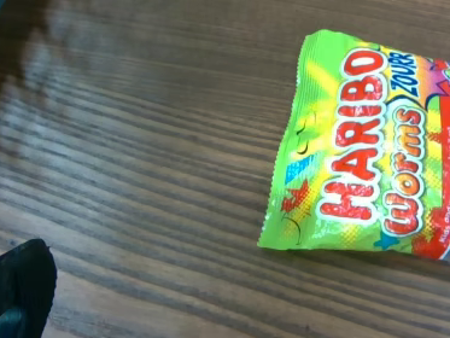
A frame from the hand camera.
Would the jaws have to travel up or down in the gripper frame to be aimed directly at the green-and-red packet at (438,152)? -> Shift down.
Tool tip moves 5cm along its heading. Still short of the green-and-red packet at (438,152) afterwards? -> yes
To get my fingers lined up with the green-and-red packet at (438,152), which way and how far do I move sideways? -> Roughly 8.6cm right for the green-and-red packet at (438,152).
